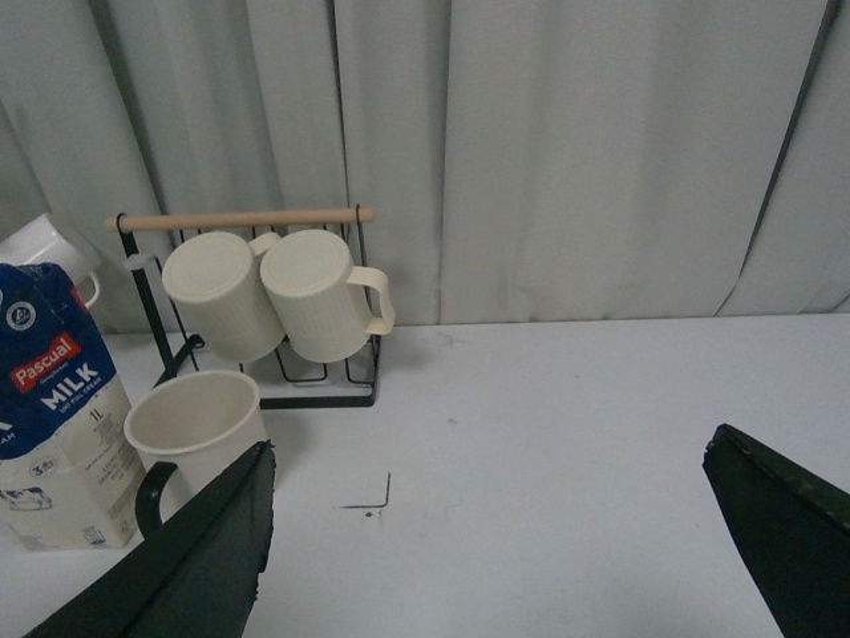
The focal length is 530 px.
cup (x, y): (x=201, y=425)
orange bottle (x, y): Not in this picture
